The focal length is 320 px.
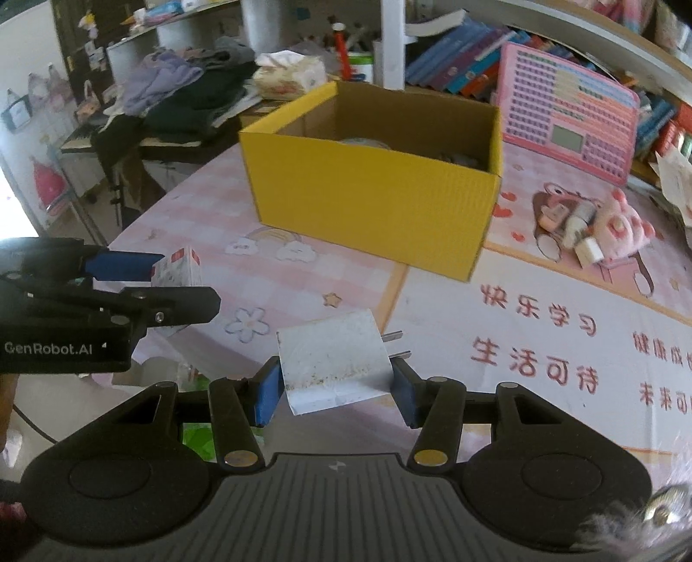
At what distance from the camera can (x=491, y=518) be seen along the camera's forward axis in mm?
38

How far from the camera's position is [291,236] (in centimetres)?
34.7

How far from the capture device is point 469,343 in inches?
9.92

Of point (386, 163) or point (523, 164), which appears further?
point (523, 164)

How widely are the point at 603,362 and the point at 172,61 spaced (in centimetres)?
93.4

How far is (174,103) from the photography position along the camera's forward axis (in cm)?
54.0

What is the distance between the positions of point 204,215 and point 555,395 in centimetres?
43.5

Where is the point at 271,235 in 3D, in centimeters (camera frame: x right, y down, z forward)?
(-7.1, -5.8, 35.0)

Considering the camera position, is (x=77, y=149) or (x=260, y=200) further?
(x=77, y=149)

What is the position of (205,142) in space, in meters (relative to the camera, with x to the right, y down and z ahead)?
(-0.245, -0.274, 0.529)

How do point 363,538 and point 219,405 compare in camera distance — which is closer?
point 363,538

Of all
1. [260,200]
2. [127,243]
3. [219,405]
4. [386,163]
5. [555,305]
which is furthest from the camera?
[127,243]

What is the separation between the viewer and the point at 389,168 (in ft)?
0.789

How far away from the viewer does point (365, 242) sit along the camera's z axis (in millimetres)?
313

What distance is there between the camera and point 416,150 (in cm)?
42.2

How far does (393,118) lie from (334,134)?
0.322ft

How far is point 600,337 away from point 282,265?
1.108 ft

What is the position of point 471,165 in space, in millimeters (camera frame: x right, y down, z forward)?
(168, -152, 355)

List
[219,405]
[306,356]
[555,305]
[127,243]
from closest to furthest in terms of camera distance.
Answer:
[219,405]
[306,356]
[555,305]
[127,243]

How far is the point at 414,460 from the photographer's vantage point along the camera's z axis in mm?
57

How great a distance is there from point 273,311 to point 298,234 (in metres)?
0.104

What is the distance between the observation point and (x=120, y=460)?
4.8 cm

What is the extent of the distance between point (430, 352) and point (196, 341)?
0.663 ft
